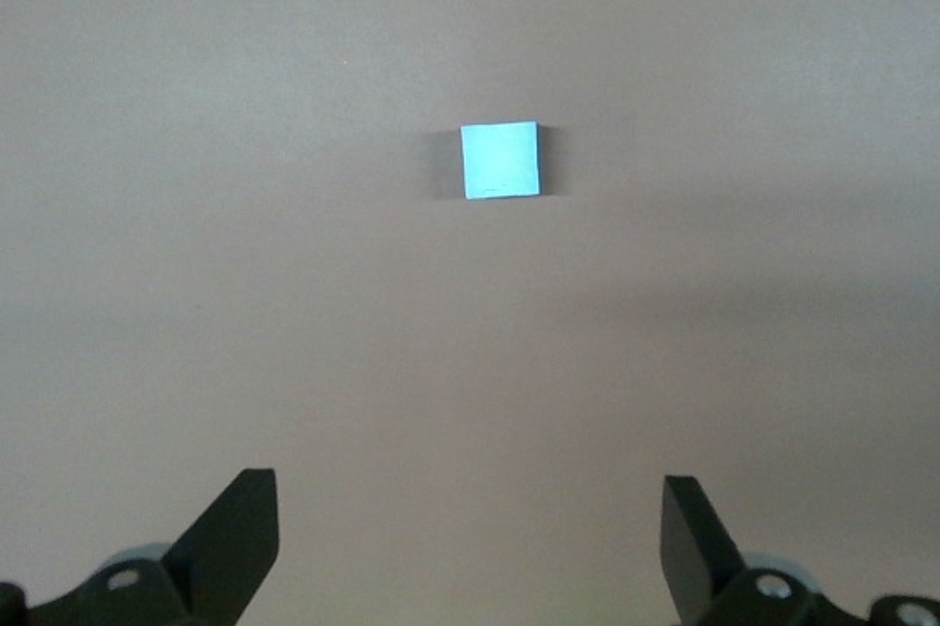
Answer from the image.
Input: What forward advance puts the fingertips level with the blue block, in centimeters?
Output: 38.1 centimeters
